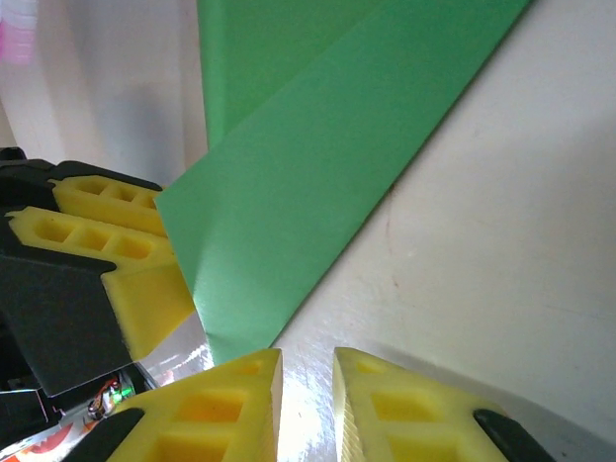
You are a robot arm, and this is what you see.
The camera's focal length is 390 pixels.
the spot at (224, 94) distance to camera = 117 millimeters
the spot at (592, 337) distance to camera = 62 millimeters
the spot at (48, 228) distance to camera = 119 millimeters
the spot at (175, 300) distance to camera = 127 millimeters
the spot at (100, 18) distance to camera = 174 millimeters
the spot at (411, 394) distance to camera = 72 millimeters
